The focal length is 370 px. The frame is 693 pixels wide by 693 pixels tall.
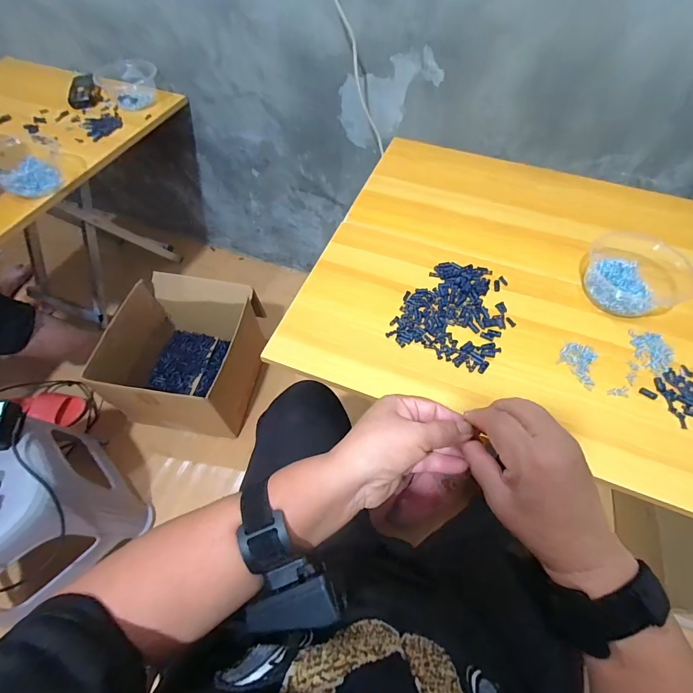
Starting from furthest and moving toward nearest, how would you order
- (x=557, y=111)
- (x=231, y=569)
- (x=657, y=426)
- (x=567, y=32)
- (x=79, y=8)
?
(x=79, y=8) > (x=557, y=111) > (x=567, y=32) > (x=657, y=426) > (x=231, y=569)

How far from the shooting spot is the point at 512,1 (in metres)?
0.568

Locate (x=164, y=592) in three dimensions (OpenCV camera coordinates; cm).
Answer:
(-11.6, 15.7, 23.6)

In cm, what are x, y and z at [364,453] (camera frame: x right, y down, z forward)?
(1.3, 7.8, 27.0)

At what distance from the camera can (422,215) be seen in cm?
68.4

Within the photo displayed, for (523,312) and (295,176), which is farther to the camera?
(295,176)

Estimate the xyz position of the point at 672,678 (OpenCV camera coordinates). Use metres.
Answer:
(0.180, 0.183, 0.204)

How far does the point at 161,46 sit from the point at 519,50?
76.5 centimetres

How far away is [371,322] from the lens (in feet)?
1.727

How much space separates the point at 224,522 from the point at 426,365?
1.055 feet

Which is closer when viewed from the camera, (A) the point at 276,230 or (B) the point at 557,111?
(B) the point at 557,111

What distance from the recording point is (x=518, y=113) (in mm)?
684

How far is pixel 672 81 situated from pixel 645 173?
146 millimetres

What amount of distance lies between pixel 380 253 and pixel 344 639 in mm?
483

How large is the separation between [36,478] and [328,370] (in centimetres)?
53.6

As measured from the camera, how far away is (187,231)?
53.94 inches

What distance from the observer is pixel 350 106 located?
2.576 ft

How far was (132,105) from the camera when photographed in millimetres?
875

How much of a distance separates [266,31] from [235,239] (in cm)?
62.8

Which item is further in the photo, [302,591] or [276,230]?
[276,230]

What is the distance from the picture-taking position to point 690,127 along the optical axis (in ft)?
2.023

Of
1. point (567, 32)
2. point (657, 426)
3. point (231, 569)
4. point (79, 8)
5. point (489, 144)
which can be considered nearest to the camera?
point (231, 569)

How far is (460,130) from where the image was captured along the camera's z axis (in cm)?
73.7
